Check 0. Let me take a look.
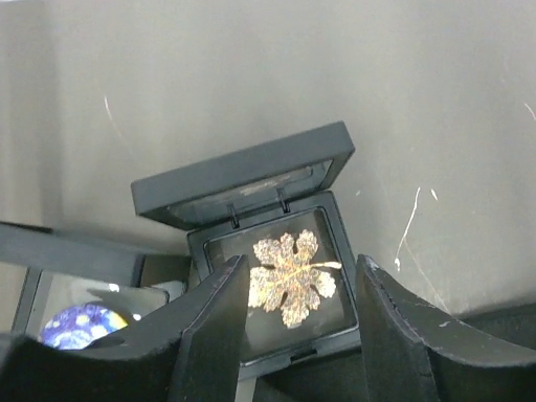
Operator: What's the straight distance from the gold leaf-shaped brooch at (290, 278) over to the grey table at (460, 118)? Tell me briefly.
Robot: I'd say 11.7 centimeters.
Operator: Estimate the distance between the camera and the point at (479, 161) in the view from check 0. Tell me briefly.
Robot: It's roughly 19.6 centimeters from the lens.
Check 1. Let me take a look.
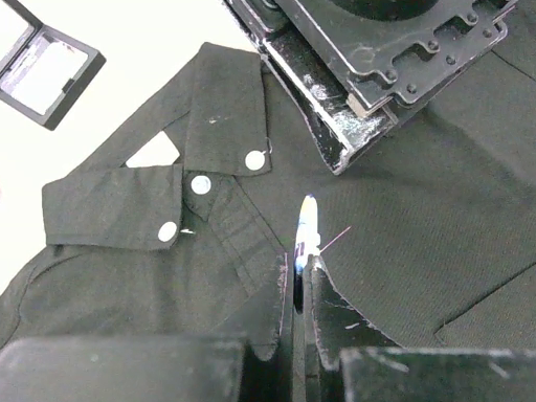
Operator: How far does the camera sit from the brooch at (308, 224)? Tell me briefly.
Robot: Roughly 14.2 centimeters.
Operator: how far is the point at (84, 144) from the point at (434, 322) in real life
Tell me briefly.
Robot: Around 25.7 centimeters.
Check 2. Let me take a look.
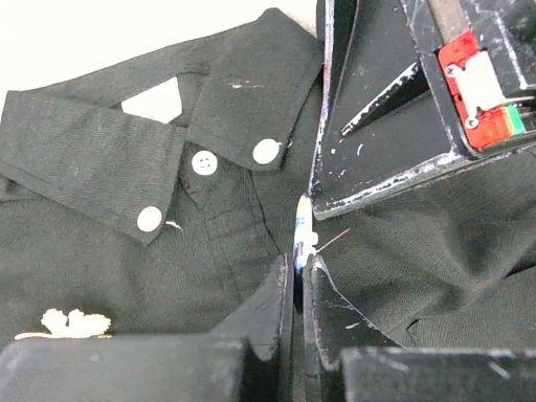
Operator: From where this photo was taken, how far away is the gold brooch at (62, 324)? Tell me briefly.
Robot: Approximately 19.0 centimeters.
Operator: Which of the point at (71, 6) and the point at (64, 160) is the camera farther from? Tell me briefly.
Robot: The more distant is the point at (71, 6).
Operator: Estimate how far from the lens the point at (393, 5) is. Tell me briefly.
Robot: It's about 10.7 centimeters away.
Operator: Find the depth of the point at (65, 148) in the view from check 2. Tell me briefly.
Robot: It's about 19.9 centimeters away.
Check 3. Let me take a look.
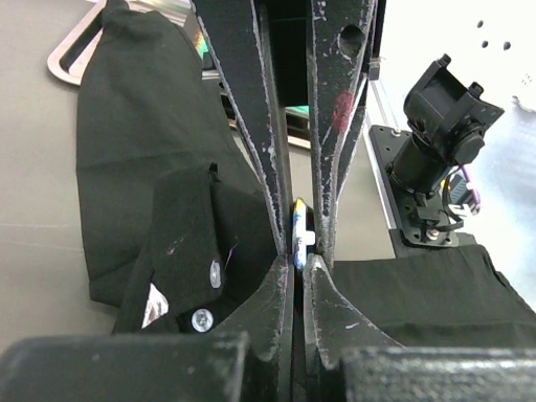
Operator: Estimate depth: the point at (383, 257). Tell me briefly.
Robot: Estimated at 41.7 centimeters.
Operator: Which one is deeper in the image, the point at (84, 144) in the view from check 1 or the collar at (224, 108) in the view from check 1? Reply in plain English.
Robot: The point at (84, 144) in the view from check 1, I'd say.
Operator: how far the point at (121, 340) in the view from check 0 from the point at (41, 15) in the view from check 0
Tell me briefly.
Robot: Just about 20.3 centimeters.
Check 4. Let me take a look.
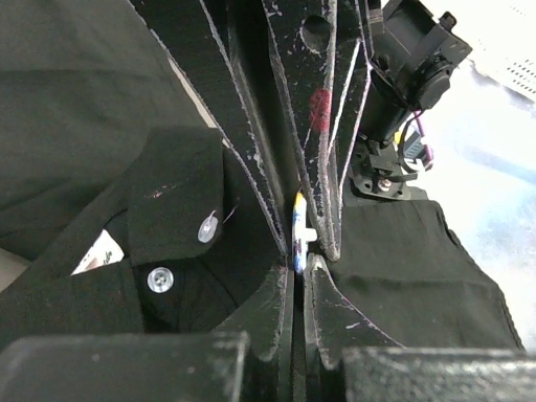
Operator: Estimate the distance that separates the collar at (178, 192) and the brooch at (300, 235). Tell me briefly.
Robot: The distance is about 8.3 centimeters.
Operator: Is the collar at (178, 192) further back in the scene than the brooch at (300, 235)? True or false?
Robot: true
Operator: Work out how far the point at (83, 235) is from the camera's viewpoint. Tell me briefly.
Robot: It's 22.1 centimeters away.
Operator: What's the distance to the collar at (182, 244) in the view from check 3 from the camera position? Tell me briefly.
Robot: 19.8 centimeters or so.
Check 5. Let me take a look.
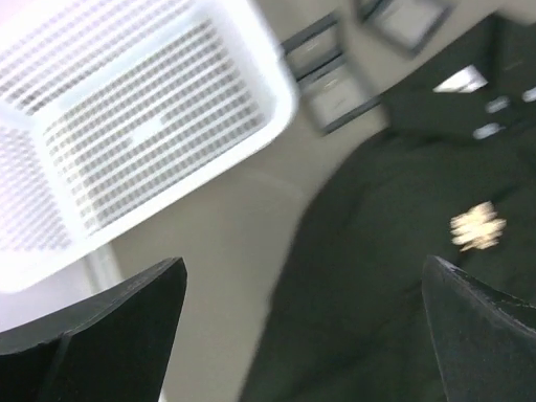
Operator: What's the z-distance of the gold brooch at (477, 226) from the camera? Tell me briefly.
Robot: Close to 39.0 centimeters.
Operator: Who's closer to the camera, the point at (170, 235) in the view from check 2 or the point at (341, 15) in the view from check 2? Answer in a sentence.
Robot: The nearer one is the point at (341, 15) in the view from check 2.
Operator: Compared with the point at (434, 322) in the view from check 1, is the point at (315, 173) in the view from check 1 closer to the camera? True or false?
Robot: false
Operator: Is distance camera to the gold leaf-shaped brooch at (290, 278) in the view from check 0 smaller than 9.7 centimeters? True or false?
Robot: false
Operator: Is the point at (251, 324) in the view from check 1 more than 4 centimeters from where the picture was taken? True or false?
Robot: true
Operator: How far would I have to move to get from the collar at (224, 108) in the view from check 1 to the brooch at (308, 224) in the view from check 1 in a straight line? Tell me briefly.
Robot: Approximately 13.6 centimeters.
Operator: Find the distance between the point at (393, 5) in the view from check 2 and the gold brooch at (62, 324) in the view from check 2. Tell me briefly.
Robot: Somewhere around 18.6 centimeters.
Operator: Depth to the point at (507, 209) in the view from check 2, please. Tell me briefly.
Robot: Somewhere near 19.9 centimeters.
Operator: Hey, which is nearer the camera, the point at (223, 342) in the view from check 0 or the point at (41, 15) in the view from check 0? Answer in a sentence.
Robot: Pretty sure it's the point at (223, 342) in the view from check 0.
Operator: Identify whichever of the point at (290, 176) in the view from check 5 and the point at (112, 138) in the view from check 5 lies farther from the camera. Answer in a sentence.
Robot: I think the point at (112, 138) in the view from check 5.
